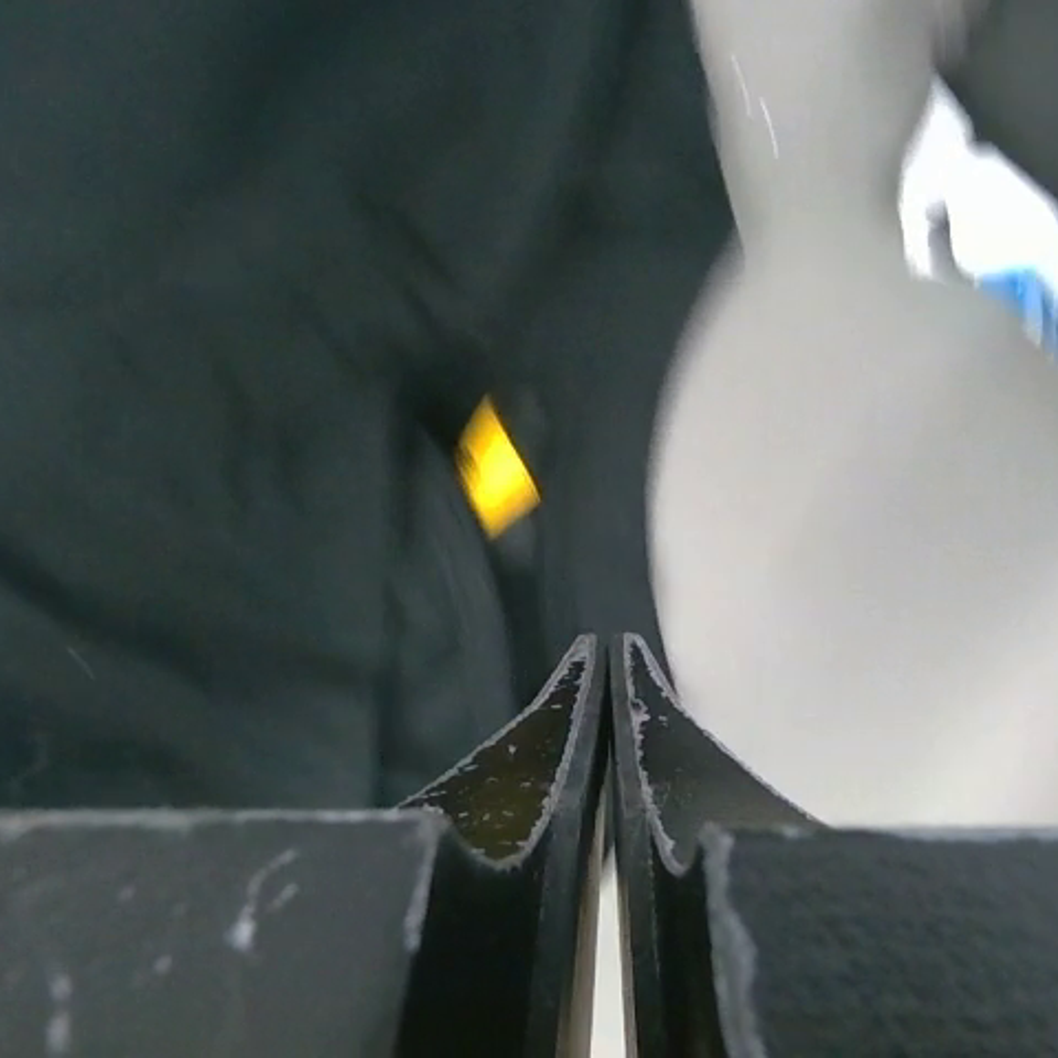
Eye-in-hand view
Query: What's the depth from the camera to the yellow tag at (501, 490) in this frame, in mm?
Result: That's 223 mm.
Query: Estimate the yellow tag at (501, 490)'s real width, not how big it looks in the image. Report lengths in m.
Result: I'd put it at 0.016 m.
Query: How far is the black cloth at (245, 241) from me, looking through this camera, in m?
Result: The black cloth at (245, 241) sits about 0.195 m away.
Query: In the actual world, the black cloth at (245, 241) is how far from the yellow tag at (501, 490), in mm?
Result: My estimate is 82 mm.
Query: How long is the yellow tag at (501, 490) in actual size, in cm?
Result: Around 2.7 cm long.
